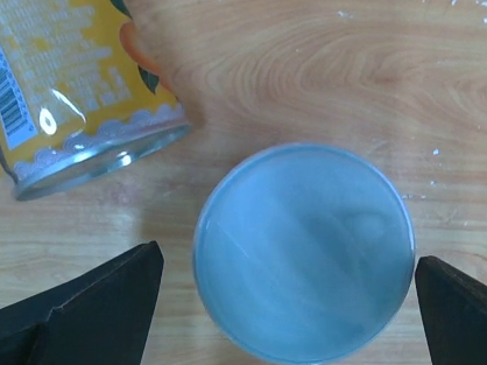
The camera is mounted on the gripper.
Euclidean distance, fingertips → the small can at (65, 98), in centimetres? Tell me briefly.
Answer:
Distance from the claw tips to the small can at (65, 98) is estimated at 8.2 cm.
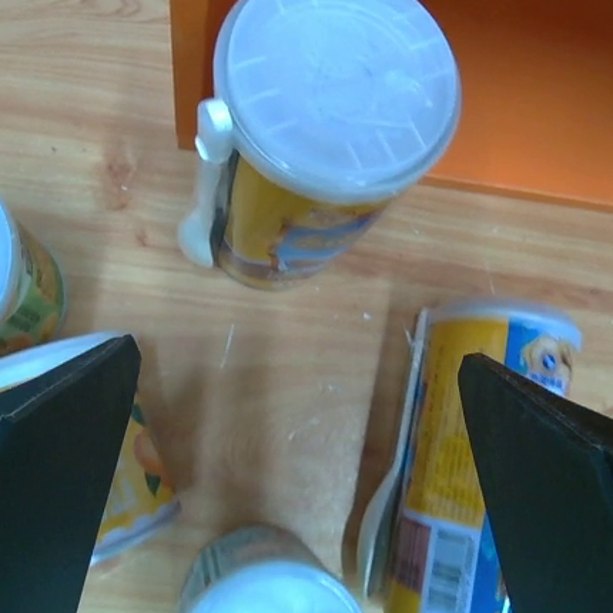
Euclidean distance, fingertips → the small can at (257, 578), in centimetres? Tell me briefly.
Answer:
Distance from the claw tips to the small can at (257, 578) is estimated at 8.6 cm.
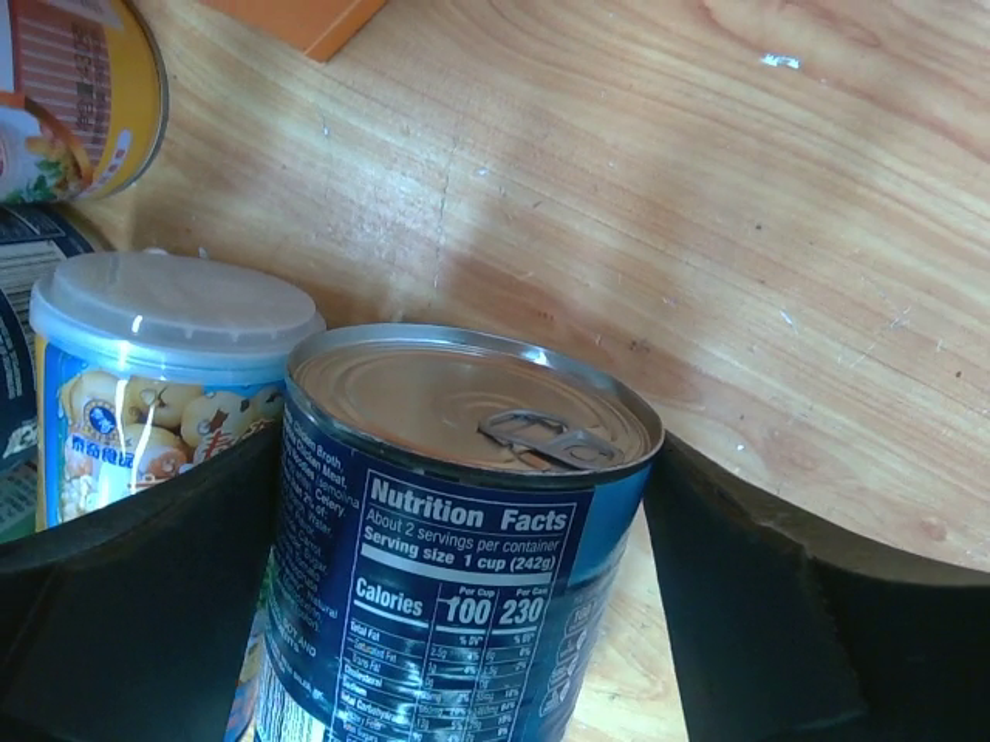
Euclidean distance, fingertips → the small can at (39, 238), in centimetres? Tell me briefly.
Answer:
Distance from the claw tips to the small can at (39, 238) is estimated at 13.0 cm.
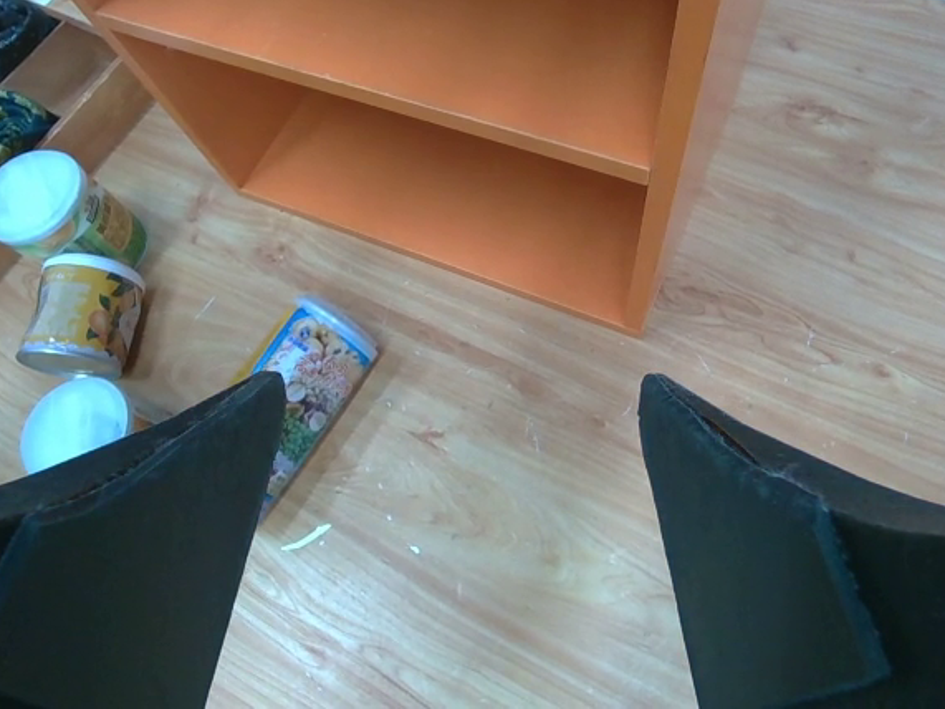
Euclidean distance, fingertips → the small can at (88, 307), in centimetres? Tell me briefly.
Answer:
Distance from the claw tips to the small can at (88, 307) is estimated at 39.2 cm.
